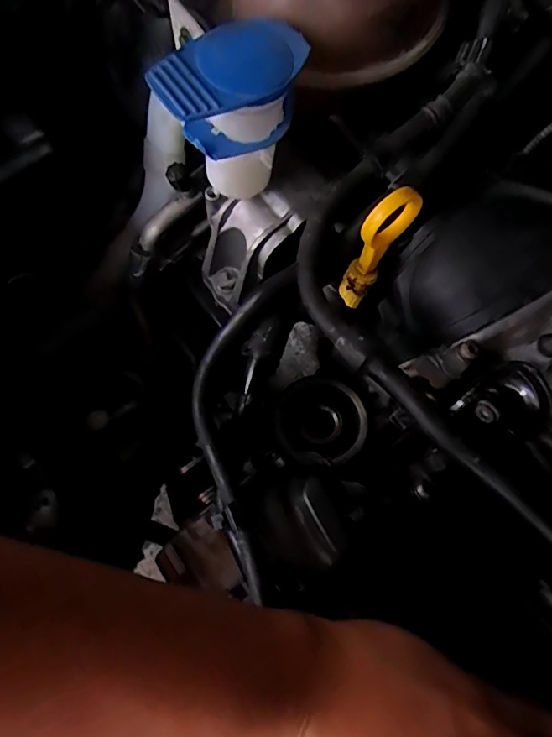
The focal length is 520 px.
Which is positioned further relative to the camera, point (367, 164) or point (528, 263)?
point (367, 164)

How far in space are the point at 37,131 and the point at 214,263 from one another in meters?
0.169

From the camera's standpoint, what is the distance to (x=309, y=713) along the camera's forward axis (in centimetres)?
21.0

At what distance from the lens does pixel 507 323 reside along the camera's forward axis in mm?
294

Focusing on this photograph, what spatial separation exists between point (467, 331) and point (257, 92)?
0.606 ft

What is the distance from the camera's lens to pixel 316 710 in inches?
8.34

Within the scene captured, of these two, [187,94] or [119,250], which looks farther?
[119,250]

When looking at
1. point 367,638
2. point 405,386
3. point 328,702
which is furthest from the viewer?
point 405,386

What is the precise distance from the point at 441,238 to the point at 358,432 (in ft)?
0.574

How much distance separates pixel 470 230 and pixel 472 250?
0.48 inches

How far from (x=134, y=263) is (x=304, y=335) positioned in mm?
167

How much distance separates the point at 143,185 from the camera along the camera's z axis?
50.7 cm

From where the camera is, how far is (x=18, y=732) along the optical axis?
150 millimetres

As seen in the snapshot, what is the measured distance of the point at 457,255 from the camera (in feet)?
0.993

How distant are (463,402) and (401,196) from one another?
118 mm

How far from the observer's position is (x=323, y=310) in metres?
0.317

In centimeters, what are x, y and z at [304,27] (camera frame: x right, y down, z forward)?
(1.9, -22.6, 34.4)

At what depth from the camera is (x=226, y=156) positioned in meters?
0.326

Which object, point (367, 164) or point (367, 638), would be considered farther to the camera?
point (367, 164)

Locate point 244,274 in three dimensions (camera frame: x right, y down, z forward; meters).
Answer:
(-0.026, -0.078, 0.429)

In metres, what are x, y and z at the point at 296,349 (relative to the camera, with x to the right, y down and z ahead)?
(0.019, -0.017, 0.476)

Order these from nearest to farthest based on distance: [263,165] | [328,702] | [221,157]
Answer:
[328,702] < [221,157] < [263,165]

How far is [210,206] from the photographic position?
1.339ft
